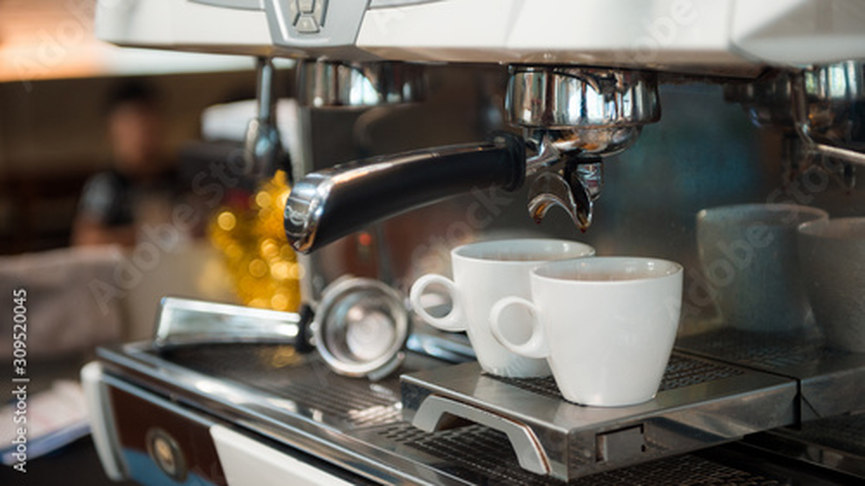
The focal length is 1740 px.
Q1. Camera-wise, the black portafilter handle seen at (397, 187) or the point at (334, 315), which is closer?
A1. The black portafilter handle seen at (397, 187)

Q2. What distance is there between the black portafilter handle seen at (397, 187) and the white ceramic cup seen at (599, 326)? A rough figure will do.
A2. 111 mm

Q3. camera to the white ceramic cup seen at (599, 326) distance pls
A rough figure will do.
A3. 782 mm

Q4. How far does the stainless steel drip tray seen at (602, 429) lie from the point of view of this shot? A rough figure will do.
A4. 776 mm

